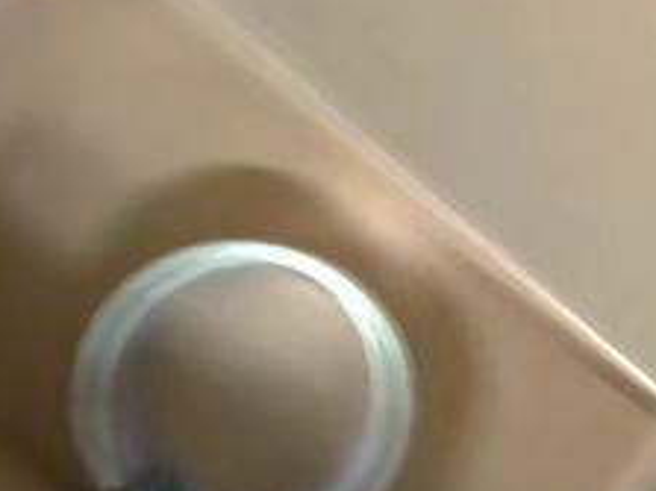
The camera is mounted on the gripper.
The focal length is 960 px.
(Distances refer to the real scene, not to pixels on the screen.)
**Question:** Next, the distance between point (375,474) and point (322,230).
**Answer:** Just about 8.0 cm.

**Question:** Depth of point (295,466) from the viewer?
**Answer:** The camera is 31.6 cm from point (295,466).

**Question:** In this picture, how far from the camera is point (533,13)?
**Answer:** 23.2 cm or so.

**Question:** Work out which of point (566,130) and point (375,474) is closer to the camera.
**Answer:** Closer: point (566,130)

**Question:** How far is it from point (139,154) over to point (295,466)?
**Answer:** 11.0 cm or so.

